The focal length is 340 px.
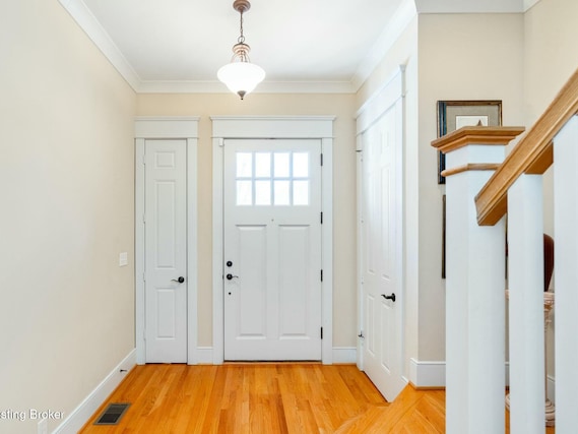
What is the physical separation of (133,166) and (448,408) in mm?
3222

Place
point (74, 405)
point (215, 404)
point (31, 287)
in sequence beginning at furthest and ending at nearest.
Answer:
point (215, 404)
point (74, 405)
point (31, 287)

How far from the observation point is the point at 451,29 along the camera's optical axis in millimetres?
2178

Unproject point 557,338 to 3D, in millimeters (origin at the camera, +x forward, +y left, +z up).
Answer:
(730, -550, -251)

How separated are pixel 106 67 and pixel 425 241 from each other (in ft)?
8.86

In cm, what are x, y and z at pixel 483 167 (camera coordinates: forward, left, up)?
(94, -52, 13)

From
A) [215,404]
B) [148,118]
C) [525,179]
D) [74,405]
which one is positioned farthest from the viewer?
[148,118]

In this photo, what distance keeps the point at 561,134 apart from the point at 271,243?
2869mm

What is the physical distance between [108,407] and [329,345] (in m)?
1.99

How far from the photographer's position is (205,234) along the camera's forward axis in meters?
3.40

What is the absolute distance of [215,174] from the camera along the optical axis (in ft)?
11.2

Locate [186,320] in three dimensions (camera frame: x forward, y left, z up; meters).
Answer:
(3.36, 1.02, -1.03)

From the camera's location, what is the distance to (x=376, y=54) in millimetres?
2828

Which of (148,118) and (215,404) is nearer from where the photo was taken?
(215,404)

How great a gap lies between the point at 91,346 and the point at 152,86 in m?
2.43

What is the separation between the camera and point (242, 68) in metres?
2.16

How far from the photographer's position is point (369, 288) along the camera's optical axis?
3.12 m

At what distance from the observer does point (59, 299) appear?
1994 millimetres

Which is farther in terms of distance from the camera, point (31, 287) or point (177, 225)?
point (177, 225)

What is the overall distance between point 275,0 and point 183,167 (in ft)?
5.85

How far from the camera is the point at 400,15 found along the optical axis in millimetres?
2333

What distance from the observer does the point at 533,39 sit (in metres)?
2.13

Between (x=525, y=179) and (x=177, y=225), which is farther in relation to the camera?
(x=177, y=225)
